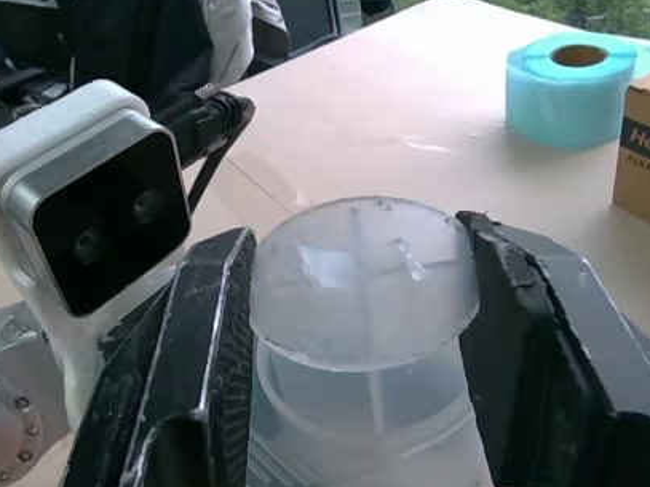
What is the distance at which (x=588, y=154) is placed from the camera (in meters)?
0.462

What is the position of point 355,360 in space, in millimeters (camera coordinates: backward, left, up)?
(-86, -4, -16)

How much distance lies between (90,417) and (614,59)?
46.9 cm

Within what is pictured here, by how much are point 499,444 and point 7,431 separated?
192 millimetres

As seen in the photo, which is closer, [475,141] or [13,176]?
[13,176]

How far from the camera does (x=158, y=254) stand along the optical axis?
16.6 centimetres

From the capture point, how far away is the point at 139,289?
16.8 cm

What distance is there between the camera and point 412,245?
0.094m

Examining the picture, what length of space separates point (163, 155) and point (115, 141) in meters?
0.014

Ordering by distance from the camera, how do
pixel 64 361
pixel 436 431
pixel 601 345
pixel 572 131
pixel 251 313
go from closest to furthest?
pixel 601 345, pixel 251 313, pixel 436 431, pixel 64 361, pixel 572 131

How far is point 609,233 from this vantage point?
40.2cm

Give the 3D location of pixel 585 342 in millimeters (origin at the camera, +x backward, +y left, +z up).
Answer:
(-65, -26, -10)

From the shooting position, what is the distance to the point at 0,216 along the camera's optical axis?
139 mm

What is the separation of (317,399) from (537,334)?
5.5 centimetres

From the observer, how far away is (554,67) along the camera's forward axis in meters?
0.457

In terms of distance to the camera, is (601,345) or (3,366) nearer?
(601,345)

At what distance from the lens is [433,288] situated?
8.8cm

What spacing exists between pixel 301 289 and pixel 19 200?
3.00 inches

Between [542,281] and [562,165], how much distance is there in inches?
16.28

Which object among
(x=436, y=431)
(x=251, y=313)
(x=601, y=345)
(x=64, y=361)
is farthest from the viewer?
(x=64, y=361)

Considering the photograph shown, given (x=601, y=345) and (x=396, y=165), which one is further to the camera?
(x=396, y=165)

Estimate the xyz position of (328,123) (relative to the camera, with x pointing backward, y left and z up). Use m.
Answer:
(-0.570, -0.003, 0.108)

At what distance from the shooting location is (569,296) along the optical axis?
0.072 meters
